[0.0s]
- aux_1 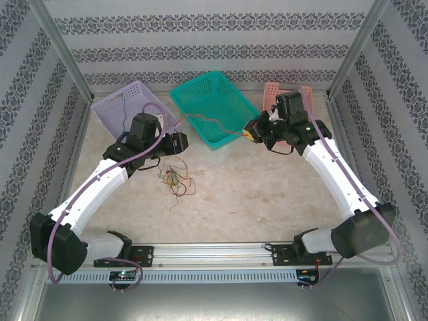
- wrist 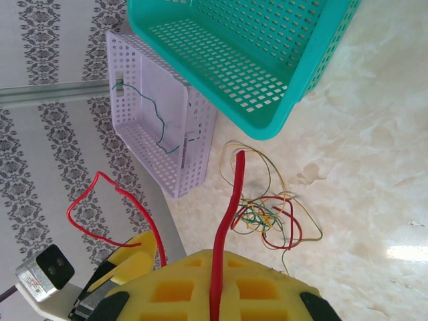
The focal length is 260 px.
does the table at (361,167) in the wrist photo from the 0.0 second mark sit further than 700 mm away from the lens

No.

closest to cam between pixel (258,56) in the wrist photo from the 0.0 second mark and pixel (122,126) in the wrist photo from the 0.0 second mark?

Pixel (258,56) in the wrist photo from the 0.0 second mark.

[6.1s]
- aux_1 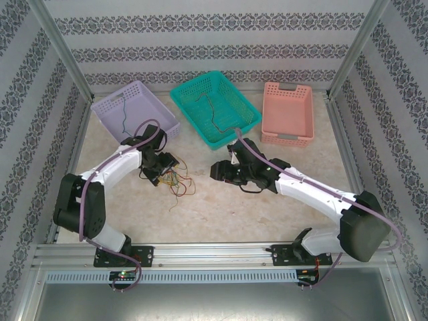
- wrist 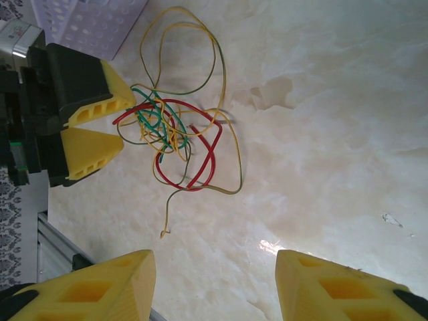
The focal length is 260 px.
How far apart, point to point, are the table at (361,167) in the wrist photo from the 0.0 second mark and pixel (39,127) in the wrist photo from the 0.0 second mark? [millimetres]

Around 785 mm.

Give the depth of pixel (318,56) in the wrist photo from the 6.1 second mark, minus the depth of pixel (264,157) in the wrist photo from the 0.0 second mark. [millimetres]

-224 mm.

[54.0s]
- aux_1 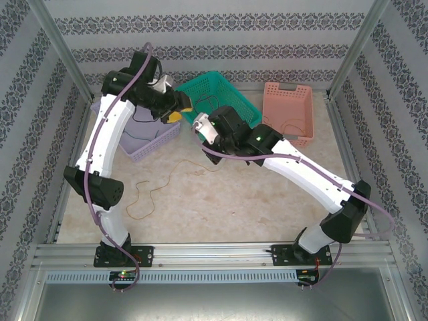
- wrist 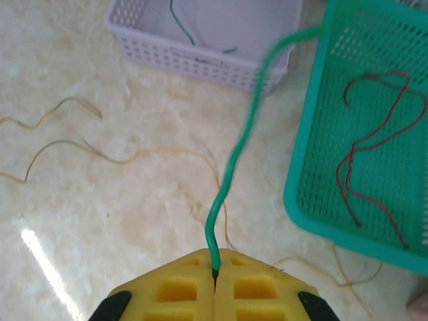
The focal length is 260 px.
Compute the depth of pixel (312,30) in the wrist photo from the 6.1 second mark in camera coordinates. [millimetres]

Around 200 mm.

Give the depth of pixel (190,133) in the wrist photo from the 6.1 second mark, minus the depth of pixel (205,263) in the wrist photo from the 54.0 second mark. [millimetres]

207 mm.

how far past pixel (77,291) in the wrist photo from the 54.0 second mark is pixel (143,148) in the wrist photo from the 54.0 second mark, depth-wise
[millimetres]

Around 62 mm.

